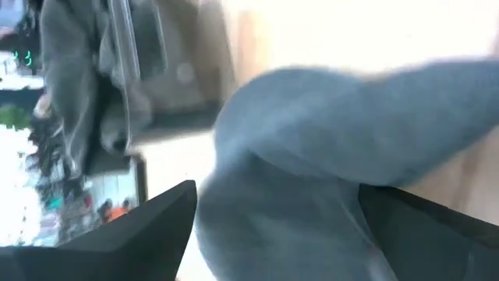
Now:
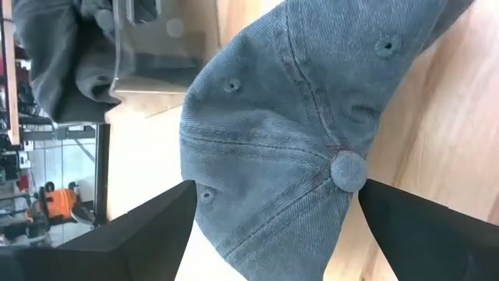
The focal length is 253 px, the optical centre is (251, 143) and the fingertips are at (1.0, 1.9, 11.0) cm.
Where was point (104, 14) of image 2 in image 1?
[116, 72]
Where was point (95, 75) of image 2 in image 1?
[115, 130]
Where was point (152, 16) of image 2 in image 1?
[160, 68]
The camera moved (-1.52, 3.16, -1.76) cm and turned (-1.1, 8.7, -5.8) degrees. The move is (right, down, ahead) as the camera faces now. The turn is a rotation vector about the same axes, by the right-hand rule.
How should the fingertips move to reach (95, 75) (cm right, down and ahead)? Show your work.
Match in image 1: (115, 130)
Lens distortion: small
With the camera's turn undone = (115, 130) rotated by (1.1, -8.7, 5.8) degrees = (63, 106)
Disparity in x = 63 − 95 = -32 px
Pixels from centre = 63 − 251 = -188 px
Depth = (focal length × move right − pixels from centre × move ahead) / disparity = (253 × (-1.52) − (-188) × (-1.76)) / (-32) = (-384.56 − 330.88) / (-32) = -715.44 / (-32) = 22.4 cm
Right of the camera ≈ -14.0 cm
Down from the camera ≈ -6.1 cm
From the fingertips = (right, down, depth) − fingertips = (-14.0, -6.1, 22.4) − (1.0, 1.9, 11.0) = (-15.0, -8.0, 11.4) cm
Between the fingers? no
